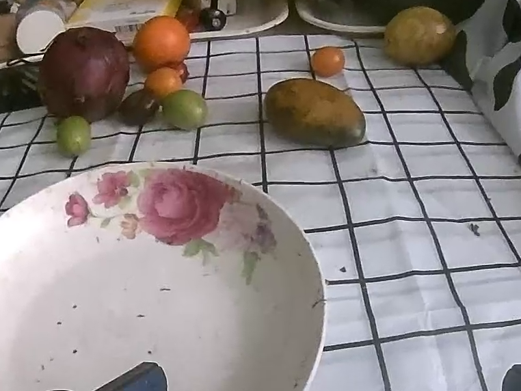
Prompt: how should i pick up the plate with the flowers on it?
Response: gently, by the rim, keeping it level

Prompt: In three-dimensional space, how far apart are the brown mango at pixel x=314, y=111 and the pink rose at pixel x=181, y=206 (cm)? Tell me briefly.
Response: Around 11.1 cm.

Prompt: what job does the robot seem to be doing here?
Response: it looks like it's sorting or picking up produce, maybe to put on the plate.

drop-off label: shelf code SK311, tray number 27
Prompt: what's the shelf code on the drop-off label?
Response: the shelf code is SK311.

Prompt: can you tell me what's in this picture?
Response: a white floral plate sits on a black and white checked cloth, with an assortment of fruit and a big dark red round item behind it.

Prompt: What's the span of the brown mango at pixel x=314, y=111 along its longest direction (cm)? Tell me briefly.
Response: My estimate is 7.0 cm.

